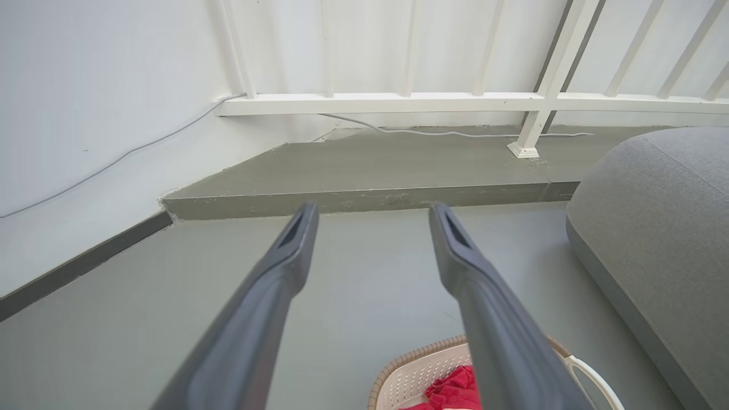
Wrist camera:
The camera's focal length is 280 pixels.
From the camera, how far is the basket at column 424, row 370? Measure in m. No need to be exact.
Its depth is about 0.38 metres.
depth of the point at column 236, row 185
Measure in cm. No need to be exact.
Its depth is about 70 centimetres.
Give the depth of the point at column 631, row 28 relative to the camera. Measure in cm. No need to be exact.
The point at column 631, row 28 sits about 77 centimetres away.
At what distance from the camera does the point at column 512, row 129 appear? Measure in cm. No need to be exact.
About 96 centimetres.
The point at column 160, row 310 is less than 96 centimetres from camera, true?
yes
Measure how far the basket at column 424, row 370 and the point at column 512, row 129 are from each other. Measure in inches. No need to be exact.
Looks like 34 inches.
